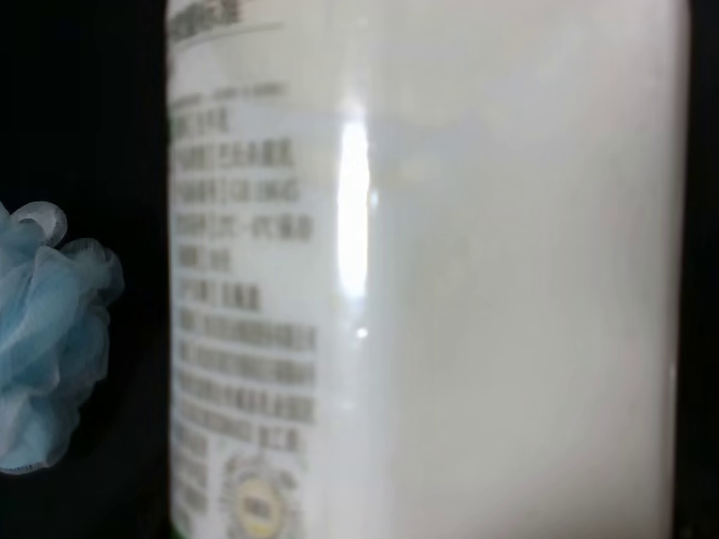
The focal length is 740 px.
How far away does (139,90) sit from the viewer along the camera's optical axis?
46.5 centimetres

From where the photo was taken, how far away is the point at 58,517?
14.55 inches

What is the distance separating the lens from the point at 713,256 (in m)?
0.367

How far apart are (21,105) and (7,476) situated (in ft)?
0.758

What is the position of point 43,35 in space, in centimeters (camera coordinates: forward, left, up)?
(48.8, 20.7, 15.3)

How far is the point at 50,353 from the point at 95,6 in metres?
0.262

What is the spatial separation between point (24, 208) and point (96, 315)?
2.46 inches

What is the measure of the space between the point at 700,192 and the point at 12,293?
0.333m

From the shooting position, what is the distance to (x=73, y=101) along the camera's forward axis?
1.533 feet

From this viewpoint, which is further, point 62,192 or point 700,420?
point 62,192

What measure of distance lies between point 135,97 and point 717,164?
338mm

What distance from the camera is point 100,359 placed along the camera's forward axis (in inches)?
15.16

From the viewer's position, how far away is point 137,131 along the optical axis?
453 millimetres

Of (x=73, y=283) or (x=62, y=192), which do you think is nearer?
(x=73, y=283)

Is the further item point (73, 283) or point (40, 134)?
point (40, 134)

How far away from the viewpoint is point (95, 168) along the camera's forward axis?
0.447 metres

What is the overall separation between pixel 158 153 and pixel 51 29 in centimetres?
12.7

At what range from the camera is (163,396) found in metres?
0.388

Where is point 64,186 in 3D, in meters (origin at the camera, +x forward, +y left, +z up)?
(0.445, 0.175, 0.050)

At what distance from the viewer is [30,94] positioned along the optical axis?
0.474 m

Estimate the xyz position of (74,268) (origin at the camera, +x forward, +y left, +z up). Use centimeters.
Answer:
(35.4, 13.5, 0.0)
